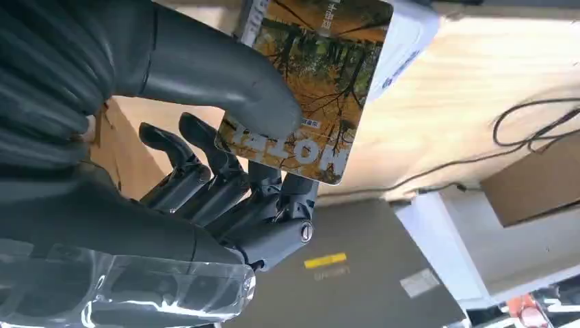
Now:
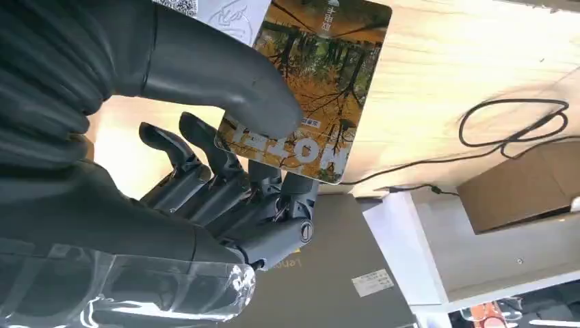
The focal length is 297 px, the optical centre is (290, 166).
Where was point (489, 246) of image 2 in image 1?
[514, 237]
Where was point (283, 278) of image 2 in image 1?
[335, 285]
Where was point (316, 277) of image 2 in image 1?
[365, 281]
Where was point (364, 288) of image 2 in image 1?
[413, 289]
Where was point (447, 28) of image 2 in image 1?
[494, 48]
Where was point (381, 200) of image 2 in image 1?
[410, 202]
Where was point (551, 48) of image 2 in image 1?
out of view
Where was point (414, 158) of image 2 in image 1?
[446, 161]
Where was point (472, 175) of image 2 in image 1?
[496, 171]
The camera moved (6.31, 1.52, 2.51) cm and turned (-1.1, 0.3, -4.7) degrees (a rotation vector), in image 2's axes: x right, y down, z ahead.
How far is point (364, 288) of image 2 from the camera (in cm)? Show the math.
Same point in image 1: (413, 289)
Lens distortion: small
With the camera's turn undone = (413, 289) rotated by (1.1, -0.3, 4.7) degrees = (400, 292)
Shift in x = 400 - 364 = 36 px
Pixels from centre = 400 - 290 = 110 px
Depth = (focal length × move right - pixels from centre × move ahead) / shift = (297 × 6.31 - 110 × 2.51) / 36 = (1874.07 - 276.1) / 36 = 1597.97 / 36 = 44.4 cm
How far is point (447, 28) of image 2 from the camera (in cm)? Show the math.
Same point in image 1: (494, 48)
Lens distortion: small
With the camera's turn undone = (494, 48) rotated by (1.1, -0.3, 4.7) degrees = (502, 59)
Shift in x = 502 - 447 = 55 px
Pixels from centre = 502 - 290 = 212 px
Depth = (focal length × move right - pixels from centre × move ahead) / shift = (297 × 6.31 - 212 × 2.51) / 55 = (1874.07 - 532.12) / 55 = 1341.95 / 55 = 24.4 cm
